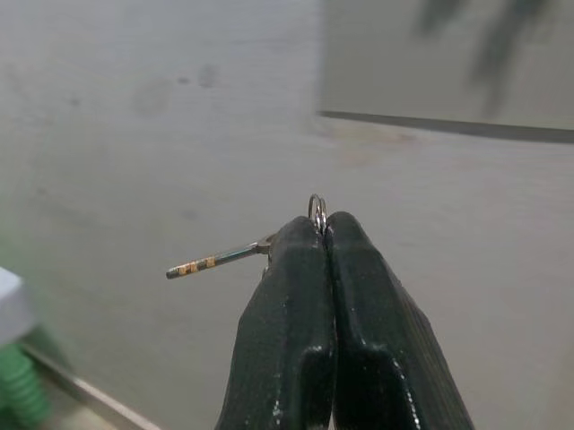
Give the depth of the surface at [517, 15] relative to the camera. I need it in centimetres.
In this image, the depth of the surface at [517, 15] is roughly 25.6 cm.

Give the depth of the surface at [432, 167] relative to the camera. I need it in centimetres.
In this image, the depth of the surface at [432, 167] is roughly 32.5 cm.

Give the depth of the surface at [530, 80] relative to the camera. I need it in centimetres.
In this image, the depth of the surface at [530, 80] is roughly 26.5 cm.

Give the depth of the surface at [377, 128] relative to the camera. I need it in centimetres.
In this image, the depth of the surface at [377, 128] is roughly 33.7 cm.

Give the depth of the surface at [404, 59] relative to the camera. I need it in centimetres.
In this image, the depth of the surface at [404, 59] is roughly 30.3 cm.

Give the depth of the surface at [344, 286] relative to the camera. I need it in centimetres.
In this image, the depth of the surface at [344, 286] is roughly 6.7 cm.

